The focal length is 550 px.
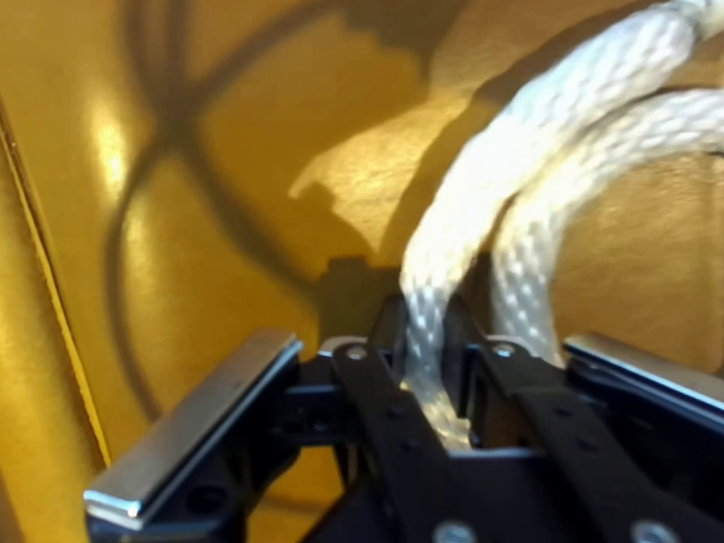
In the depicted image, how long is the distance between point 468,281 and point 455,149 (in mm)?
40

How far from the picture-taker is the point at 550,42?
0.502ft

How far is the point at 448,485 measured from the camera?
7.9 cm

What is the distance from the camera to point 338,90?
16.1cm

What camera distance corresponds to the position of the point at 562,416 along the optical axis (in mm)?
97

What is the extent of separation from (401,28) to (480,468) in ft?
0.39

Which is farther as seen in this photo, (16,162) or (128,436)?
(128,436)

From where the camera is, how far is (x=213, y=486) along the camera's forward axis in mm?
88

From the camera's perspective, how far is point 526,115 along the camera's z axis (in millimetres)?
143

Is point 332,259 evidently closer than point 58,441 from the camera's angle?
Yes

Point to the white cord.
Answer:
[453,225]

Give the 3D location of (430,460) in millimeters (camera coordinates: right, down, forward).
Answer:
(10, 28, 84)

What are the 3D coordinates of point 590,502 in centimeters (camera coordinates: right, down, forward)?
(3.0, 3.1, 7.6)

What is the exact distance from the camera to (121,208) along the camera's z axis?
0.575 feet

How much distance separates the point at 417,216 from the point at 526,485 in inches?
3.80

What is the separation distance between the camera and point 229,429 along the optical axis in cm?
10.0

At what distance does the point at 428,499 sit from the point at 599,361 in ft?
0.22

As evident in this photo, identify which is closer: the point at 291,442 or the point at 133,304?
the point at 291,442
